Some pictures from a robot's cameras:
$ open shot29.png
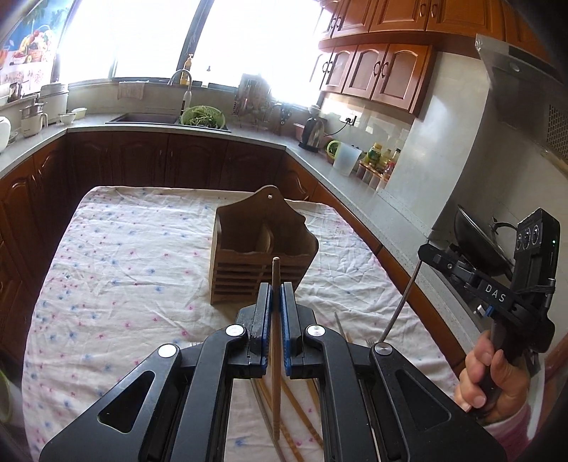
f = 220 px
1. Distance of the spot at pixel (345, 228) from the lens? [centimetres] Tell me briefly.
About 68.0 cm from the camera.
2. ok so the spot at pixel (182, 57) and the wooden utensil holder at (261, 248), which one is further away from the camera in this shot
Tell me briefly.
That's the spot at pixel (182, 57).
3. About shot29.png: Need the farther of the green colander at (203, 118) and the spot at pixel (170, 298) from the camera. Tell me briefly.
The green colander at (203, 118) lies farther out.
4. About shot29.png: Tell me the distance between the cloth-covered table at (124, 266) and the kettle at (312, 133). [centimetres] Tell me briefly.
That's roughly 137.8 cm.
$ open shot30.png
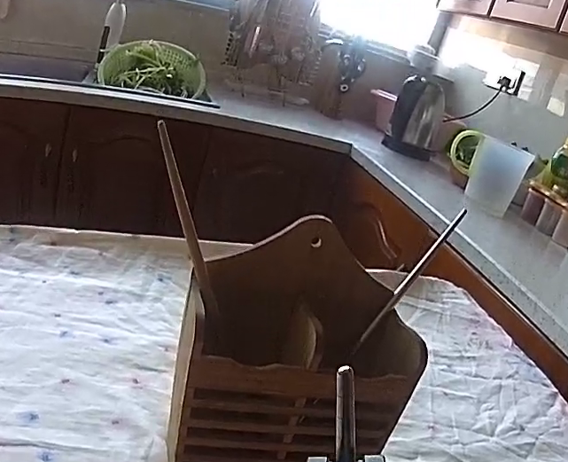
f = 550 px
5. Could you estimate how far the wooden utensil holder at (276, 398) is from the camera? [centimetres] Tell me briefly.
Approximately 31.5 cm.
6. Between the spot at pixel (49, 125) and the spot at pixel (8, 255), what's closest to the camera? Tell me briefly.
That's the spot at pixel (8, 255).
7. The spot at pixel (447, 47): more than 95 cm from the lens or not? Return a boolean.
true
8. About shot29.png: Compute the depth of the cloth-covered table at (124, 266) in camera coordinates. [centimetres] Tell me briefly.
It's about 32.5 cm away.
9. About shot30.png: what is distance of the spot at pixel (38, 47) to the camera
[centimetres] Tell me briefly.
The spot at pixel (38, 47) sits about 158.8 cm away.
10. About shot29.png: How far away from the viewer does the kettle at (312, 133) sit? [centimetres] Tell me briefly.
136.2 cm, roughly.
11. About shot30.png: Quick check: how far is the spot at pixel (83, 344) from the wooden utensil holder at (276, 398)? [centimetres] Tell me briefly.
Approximately 22.1 cm.
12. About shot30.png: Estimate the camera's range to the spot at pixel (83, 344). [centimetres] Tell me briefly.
Close to 45.3 cm.
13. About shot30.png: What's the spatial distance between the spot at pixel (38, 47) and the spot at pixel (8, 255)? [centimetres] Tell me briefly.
They're about 131.1 cm apart.
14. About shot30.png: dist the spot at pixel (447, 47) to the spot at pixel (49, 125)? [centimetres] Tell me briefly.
Roughly 157.4 cm.
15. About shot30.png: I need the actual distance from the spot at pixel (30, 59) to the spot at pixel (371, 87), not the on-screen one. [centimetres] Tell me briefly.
Roughly 112.8 cm in a straight line.
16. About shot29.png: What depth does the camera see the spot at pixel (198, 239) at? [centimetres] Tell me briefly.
It's 44.9 cm away.
